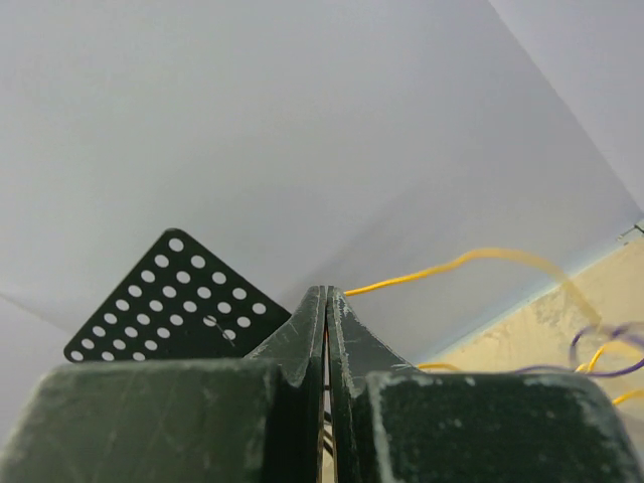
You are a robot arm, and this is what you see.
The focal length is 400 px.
Can you tell if point (596, 92) is closer to the camera than point (459, 252)? Write 1 for yes and 0 for no.

1

Between point (292, 305) and point (382, 106), which is further from where the shot was taken?

Point (292, 305).

does point (50, 264) exceed 500 mm in distance from the camera
Write 1 for yes and 0 for no.

1

